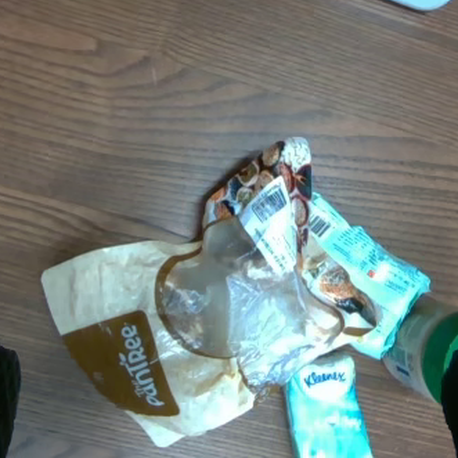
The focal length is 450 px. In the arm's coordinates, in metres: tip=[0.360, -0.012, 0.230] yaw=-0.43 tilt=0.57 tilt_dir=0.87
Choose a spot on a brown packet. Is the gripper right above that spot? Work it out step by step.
Brown packet: pixel (193, 321)
Spot straight below the gripper: (175, 290)
Gap right in the picture ≈ 0.012 m
Gap up in the picture ≈ -0.019 m
Picture right, in the arm's axes = (cos(yaw), sin(yaw)) = (cos(-0.43), sin(-0.43)) = (0.909, -0.417)
Picture up, in the arm's axes = (-sin(yaw), cos(yaw)) = (0.417, 0.909)
Move = gap right * picture right + gap up * picture up = 0.012 * (0.909, -0.417) + (-0.019) * (0.417, 0.909) = (0.003, -0.022) m
Goal = tip + move = (0.360, -0.012) + (0.003, -0.022) = (0.363, -0.034) m
Length of the move = sqrt(0.003^2 + (-0.022)^2) = 0.022 m
Lined up (within 0.02 m)? 0.022 >= 0.02, so no
